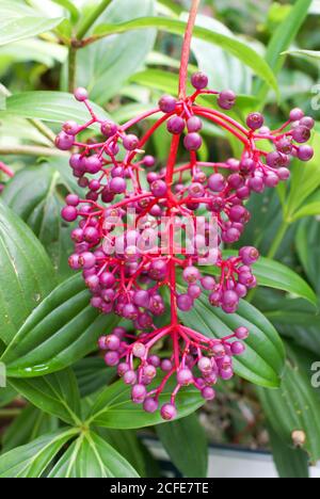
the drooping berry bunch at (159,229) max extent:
9.7 inches
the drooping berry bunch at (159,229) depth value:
22.3 inches
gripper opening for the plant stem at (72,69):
0.2 inches
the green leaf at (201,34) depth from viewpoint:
24.9 inches
